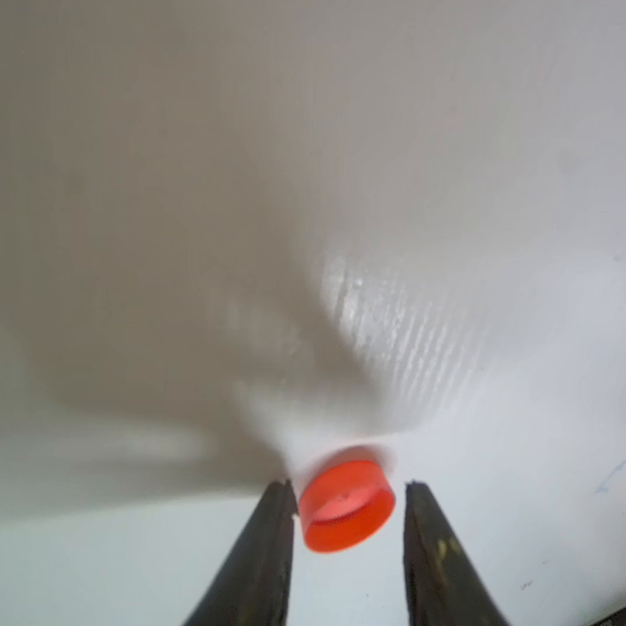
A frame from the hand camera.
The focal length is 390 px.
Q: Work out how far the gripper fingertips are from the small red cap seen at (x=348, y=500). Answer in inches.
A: 0.3 in
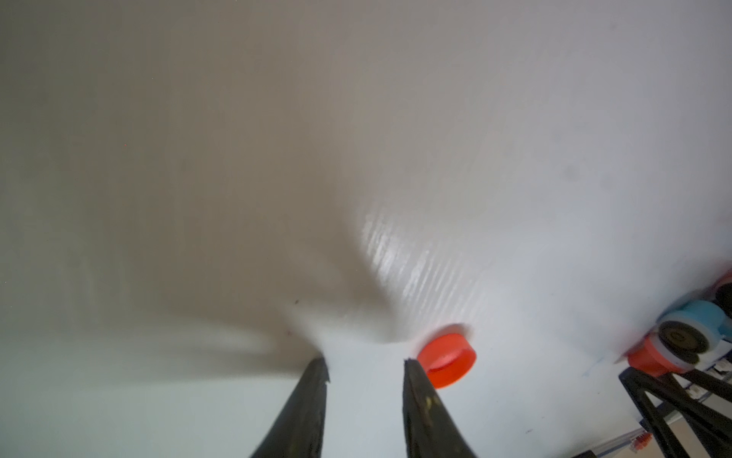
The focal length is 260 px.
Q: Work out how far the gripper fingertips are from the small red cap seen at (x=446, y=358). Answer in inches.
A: 1.6 in
